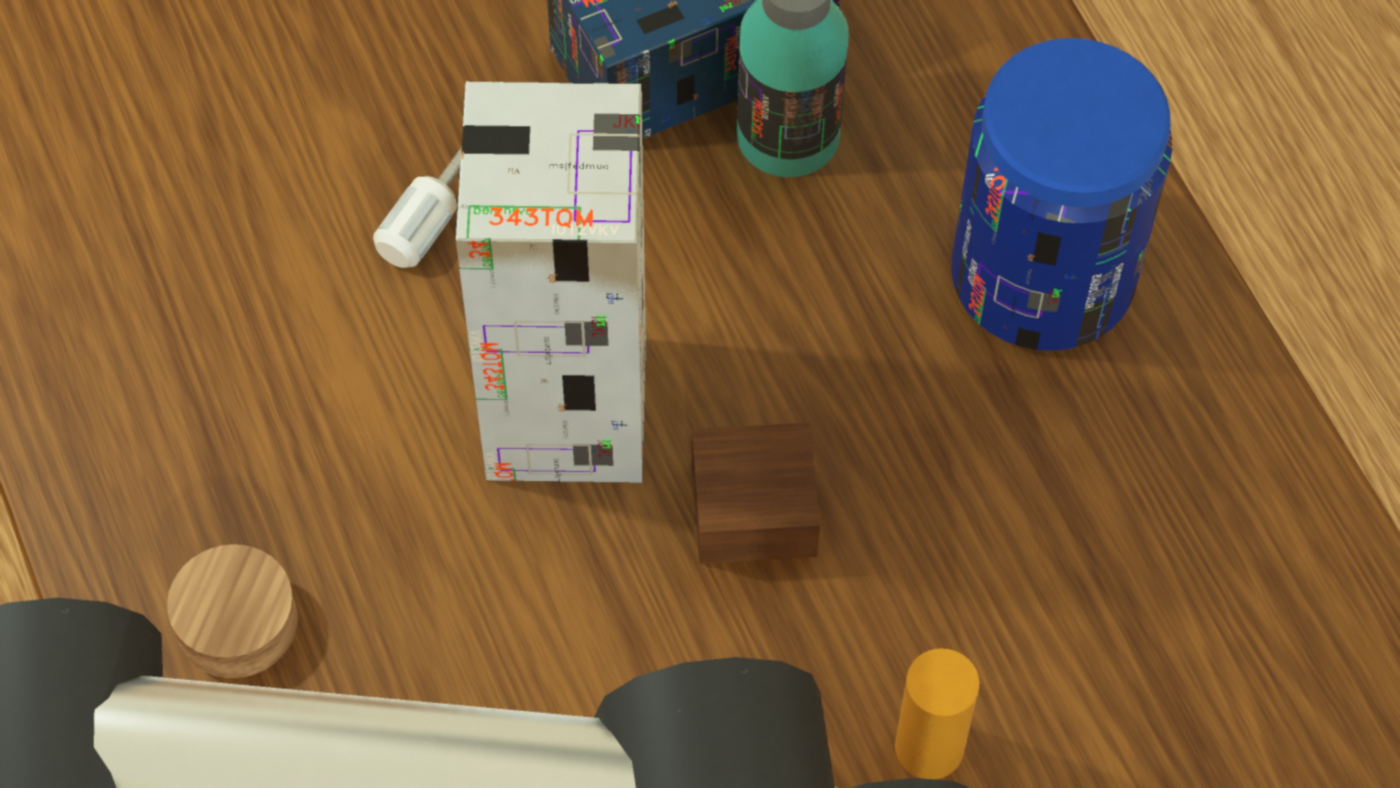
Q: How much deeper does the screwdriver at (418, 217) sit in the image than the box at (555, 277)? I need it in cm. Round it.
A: 19 centimeters
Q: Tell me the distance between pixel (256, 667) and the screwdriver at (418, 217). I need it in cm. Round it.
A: 22 centimeters
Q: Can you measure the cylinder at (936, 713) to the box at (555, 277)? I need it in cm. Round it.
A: 23 centimeters
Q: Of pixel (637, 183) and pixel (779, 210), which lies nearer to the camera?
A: Pixel (637, 183)
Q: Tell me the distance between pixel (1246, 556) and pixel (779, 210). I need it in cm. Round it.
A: 26 centimeters
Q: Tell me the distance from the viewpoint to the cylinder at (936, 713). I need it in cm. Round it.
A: 113 centimeters
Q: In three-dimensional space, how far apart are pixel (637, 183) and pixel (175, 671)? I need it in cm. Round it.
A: 30 centimeters
